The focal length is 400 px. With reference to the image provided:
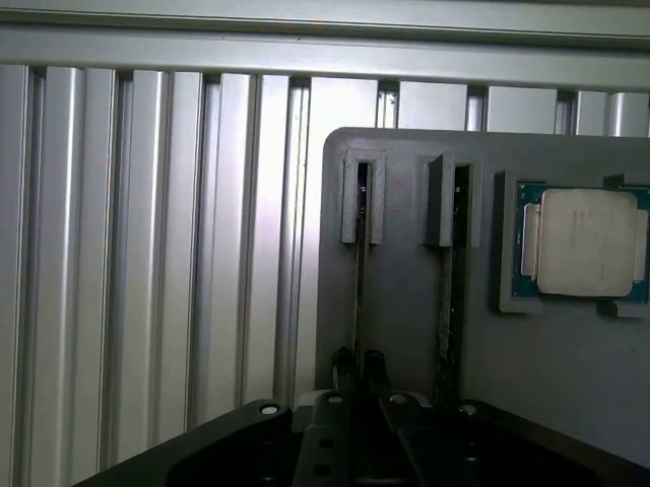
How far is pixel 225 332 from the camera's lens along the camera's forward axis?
0.589 feet

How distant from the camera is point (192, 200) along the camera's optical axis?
0.179 meters

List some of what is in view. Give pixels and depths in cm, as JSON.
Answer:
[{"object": "grey holder", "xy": [406, 305], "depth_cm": 16.8}, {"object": "silver processor", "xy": [589, 245], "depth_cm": 15.4}, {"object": "ram", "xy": [358, 275], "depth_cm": 16.6}]

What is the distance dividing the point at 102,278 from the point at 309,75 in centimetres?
13.0

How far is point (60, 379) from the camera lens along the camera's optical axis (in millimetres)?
179

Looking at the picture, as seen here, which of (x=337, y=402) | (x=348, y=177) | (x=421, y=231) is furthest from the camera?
(x=421, y=231)

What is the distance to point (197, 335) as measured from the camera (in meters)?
0.181

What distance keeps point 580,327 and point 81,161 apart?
230mm

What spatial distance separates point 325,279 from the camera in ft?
0.555

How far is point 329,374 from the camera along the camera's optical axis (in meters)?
0.170

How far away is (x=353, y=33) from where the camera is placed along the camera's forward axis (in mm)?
179

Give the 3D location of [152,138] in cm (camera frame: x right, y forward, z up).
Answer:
(-7.7, 17.8, 4.9)

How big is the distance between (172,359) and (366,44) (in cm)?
16.8

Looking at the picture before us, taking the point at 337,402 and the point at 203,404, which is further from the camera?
the point at 203,404

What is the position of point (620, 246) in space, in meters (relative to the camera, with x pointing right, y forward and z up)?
(0.115, 0.154, 0.001)

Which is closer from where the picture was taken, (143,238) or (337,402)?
(337,402)

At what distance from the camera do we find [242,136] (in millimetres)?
179

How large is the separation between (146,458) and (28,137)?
169 millimetres
